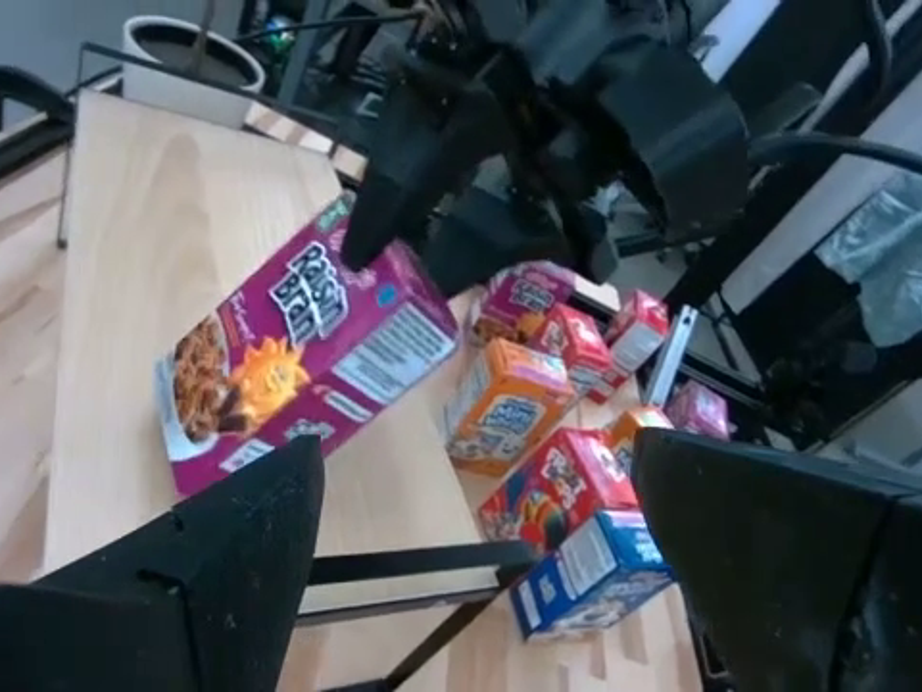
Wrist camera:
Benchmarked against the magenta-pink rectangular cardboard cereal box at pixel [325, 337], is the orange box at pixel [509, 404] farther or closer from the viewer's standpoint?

Farther.

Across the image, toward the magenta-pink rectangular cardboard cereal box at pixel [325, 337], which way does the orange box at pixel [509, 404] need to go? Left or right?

Left.

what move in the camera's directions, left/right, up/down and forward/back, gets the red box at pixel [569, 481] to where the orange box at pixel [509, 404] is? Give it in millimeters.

38 mm left, 54 mm up and 44 mm forward.

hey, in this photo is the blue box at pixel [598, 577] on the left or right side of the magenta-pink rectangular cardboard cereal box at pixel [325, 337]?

Right.

